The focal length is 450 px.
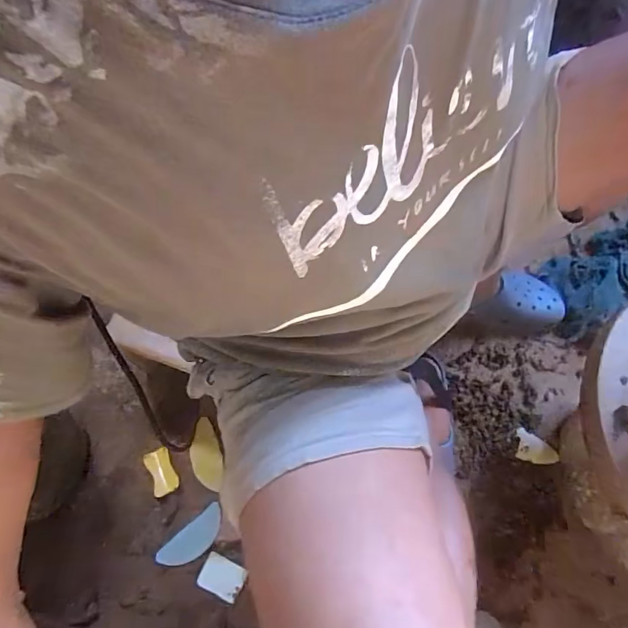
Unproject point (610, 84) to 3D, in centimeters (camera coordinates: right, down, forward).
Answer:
(31.6, -24.4, 47.6)

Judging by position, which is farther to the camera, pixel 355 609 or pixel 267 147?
pixel 355 609

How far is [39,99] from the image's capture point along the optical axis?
15.1 cm

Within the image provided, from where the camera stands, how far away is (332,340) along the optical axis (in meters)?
0.368

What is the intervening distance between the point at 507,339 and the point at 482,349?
5.0 centimetres

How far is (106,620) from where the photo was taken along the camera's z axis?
620 millimetres

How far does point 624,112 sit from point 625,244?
0.475 meters

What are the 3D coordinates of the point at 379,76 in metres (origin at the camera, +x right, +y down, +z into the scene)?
(0.028, -0.101, 0.189)

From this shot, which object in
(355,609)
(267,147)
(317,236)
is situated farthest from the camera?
(355,609)

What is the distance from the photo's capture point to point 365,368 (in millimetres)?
412

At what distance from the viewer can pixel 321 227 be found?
0.775 feet

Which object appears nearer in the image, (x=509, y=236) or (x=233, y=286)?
(x=233, y=286)

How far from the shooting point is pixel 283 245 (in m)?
0.233

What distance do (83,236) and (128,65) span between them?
74 mm

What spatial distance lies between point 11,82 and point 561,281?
0.884 m

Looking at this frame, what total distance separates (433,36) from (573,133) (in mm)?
396

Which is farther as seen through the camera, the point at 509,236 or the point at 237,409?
the point at 509,236

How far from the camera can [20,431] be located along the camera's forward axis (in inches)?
15.21

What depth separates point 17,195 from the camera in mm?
167

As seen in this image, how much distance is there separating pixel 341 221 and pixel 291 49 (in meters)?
0.094

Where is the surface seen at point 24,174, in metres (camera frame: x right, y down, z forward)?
(-0.105, -0.051, 0.163)

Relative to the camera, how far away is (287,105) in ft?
0.589

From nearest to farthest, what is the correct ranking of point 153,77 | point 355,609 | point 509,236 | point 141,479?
point 153,77, point 355,609, point 509,236, point 141,479
